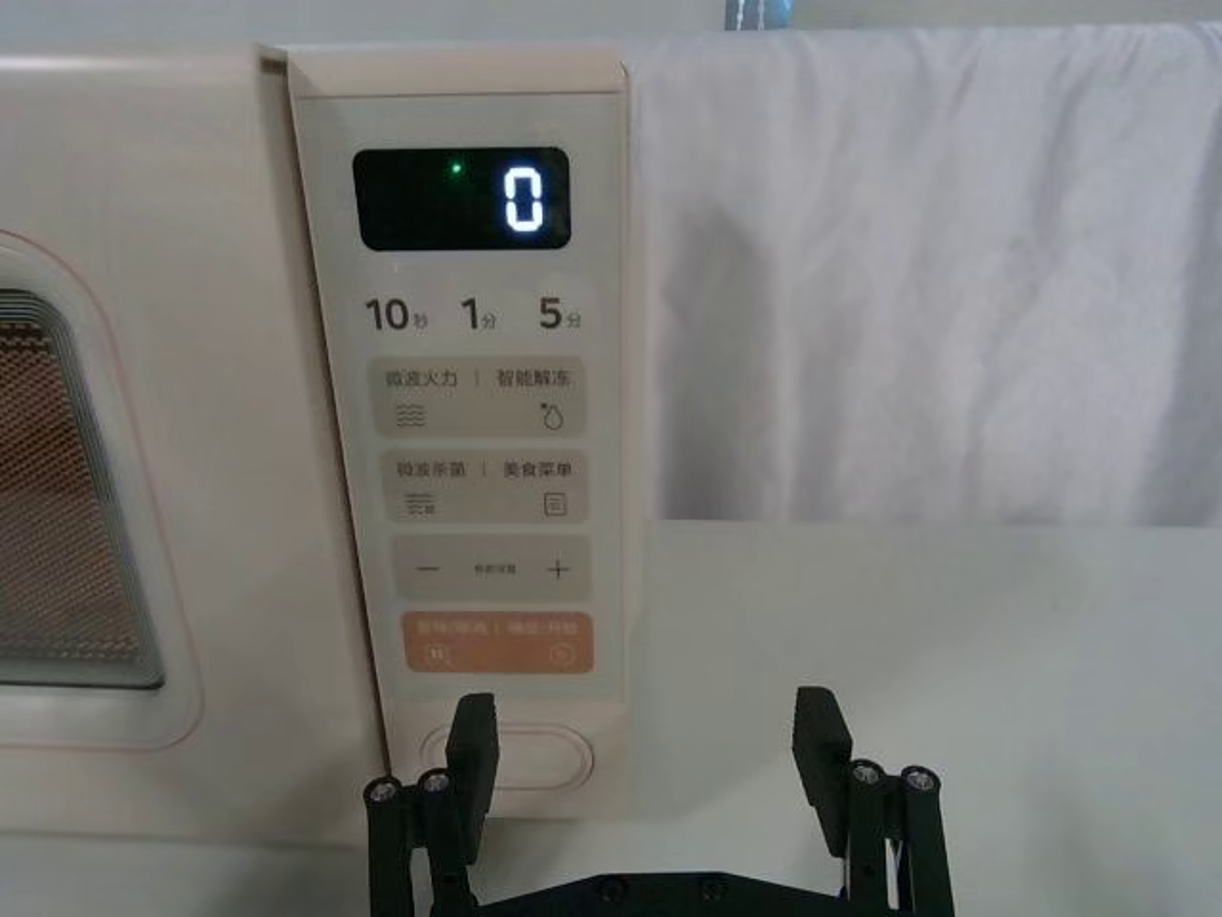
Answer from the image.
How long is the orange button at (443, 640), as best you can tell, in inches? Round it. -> 2 in.
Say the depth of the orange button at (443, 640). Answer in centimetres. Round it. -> 23 cm.
